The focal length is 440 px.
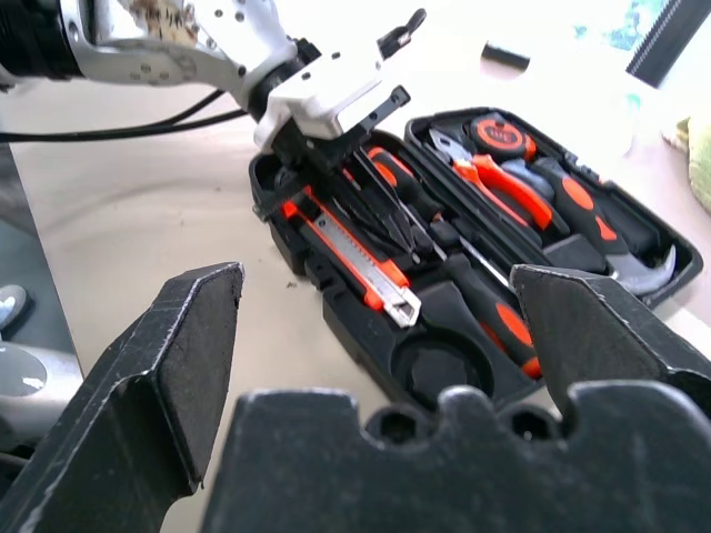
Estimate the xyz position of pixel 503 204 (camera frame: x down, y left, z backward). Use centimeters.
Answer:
(-4.6, -11.5, -32.9)

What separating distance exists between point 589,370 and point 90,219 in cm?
32.1

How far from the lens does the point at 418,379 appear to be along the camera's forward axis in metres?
0.241

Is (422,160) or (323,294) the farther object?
(422,160)

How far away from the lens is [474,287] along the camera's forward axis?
0.914 ft

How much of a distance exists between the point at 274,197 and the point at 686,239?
1.016 ft

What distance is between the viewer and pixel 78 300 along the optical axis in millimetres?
257

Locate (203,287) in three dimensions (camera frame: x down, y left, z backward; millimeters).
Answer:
(4, 26, -77)

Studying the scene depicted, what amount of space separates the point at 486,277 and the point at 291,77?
0.581 feet

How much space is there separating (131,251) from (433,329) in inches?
7.90

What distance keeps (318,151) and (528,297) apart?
20.3cm

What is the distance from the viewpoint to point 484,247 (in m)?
0.309

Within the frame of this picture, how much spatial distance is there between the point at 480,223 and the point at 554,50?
49.1 centimetres

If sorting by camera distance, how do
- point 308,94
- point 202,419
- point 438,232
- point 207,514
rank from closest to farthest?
1. point 207,514
2. point 202,419
3. point 308,94
4. point 438,232

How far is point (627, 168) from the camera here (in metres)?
0.431

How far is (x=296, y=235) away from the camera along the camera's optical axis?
286 millimetres

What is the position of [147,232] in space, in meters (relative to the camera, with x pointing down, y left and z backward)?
(-0.023, 0.140, -0.299)

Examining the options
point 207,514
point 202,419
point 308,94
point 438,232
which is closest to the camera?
point 207,514

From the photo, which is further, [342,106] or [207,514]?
[342,106]

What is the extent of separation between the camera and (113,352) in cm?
6.2

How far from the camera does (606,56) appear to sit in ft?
1.993

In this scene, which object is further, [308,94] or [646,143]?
[646,143]

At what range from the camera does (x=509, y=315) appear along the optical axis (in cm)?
26.7
